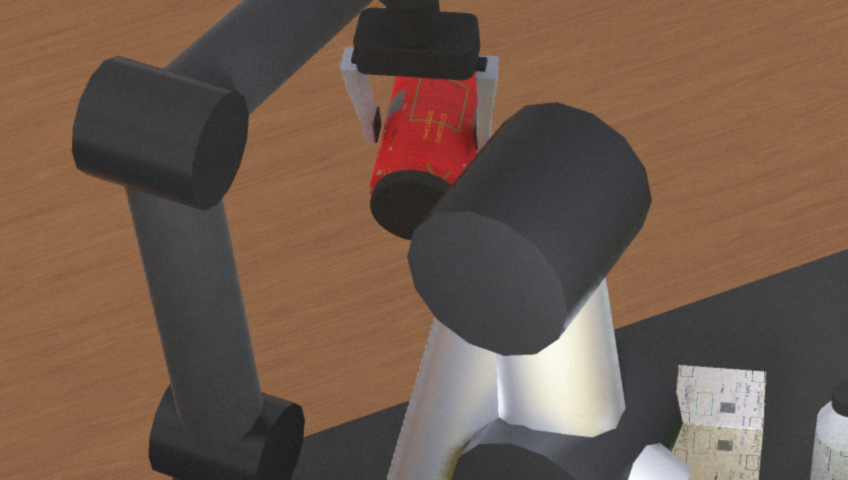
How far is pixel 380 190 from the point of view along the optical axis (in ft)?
9.006

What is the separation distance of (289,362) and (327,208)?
0.275m

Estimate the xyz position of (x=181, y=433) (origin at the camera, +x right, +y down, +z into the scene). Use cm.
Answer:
(-19.0, 15.2, 251.8)

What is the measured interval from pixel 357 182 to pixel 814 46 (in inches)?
25.36

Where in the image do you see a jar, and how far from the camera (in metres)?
(422, 149), 2.749 metres

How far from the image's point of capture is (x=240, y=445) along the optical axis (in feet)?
8.209

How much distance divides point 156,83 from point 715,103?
6.195 feet

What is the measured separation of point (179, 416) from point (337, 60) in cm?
164.3

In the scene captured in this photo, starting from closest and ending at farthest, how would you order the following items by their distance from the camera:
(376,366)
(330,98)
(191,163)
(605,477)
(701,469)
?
(605,477)
(191,163)
(701,469)
(376,366)
(330,98)

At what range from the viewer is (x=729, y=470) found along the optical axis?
2493 mm

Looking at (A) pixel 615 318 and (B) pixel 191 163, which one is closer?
(B) pixel 191 163

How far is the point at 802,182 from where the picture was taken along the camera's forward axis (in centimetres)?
392.6

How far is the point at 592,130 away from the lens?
198.1cm

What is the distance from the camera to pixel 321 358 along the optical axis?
3.688 meters

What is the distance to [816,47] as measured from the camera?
13.552ft

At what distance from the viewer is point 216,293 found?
2.366m

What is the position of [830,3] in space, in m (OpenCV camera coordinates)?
(0.532, -0.309, 4.202)

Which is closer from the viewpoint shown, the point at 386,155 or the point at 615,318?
the point at 386,155
